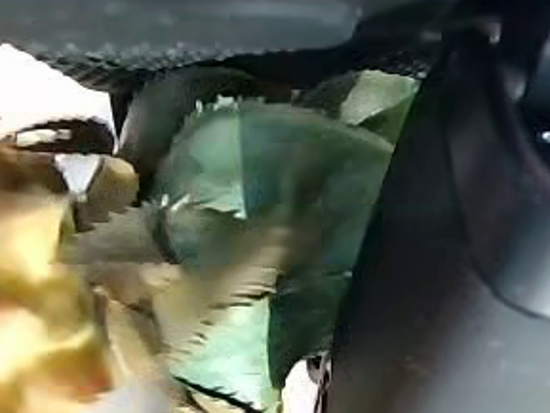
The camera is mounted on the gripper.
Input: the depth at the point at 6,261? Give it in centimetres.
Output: 9.3 cm
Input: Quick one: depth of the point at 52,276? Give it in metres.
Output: 0.095 m
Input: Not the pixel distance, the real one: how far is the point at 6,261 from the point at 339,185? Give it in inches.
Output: 2.2 in
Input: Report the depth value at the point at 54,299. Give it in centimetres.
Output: 9.5 cm
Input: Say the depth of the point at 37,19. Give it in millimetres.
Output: 62 mm
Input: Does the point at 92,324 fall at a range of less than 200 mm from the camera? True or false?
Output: True
